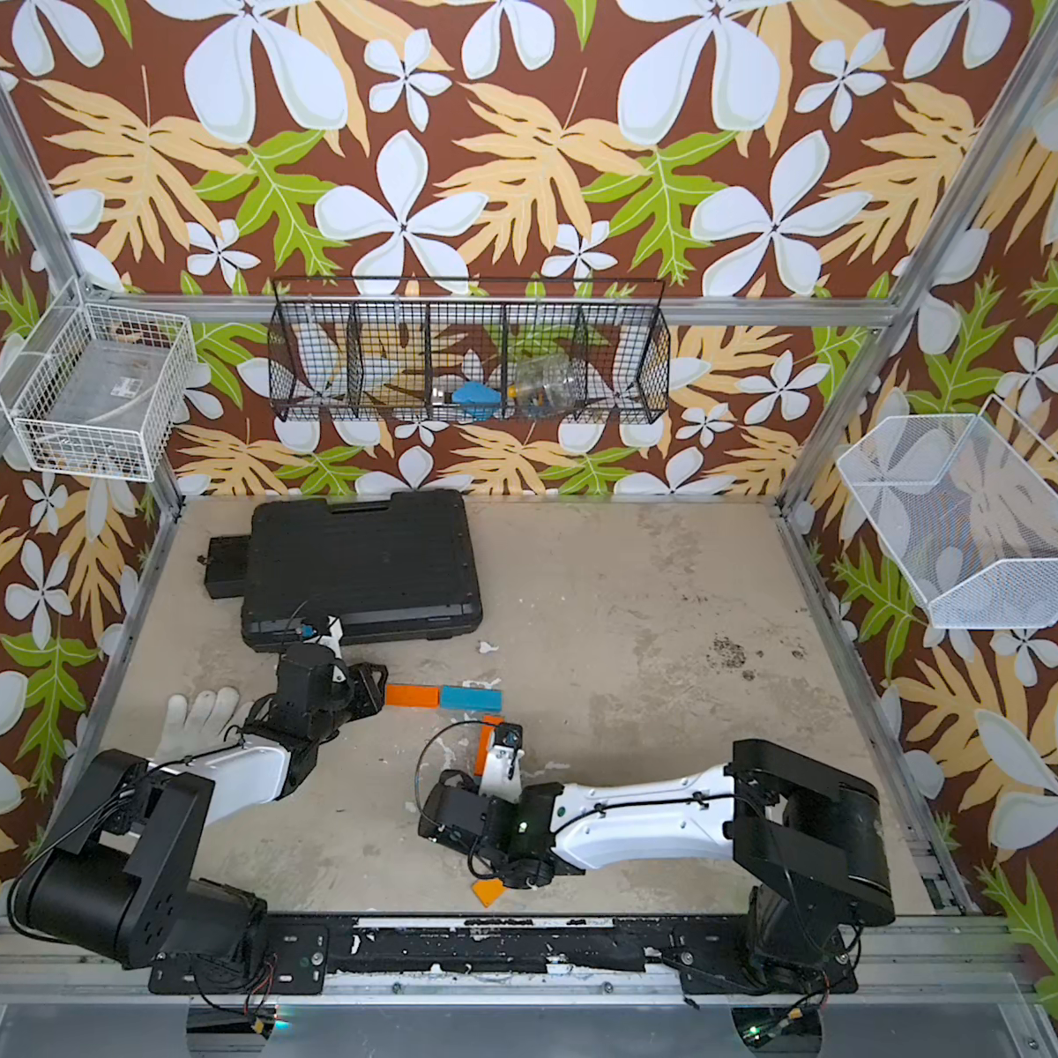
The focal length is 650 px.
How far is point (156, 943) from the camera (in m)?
0.453
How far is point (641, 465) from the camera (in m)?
1.206
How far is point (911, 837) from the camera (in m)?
0.870
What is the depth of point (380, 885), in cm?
81.4
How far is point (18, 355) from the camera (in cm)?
80.7
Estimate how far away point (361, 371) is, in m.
1.015
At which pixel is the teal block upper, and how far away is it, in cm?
(455, 696), 97.9 cm
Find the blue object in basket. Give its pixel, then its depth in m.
(480, 398), 0.971 m
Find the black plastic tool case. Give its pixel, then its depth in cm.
(405, 569), 102.9 cm
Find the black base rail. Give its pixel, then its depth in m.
(793, 957), 0.624 m
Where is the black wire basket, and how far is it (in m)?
(391, 347), 0.982 m
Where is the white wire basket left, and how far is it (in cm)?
(94, 390), 86.3 cm
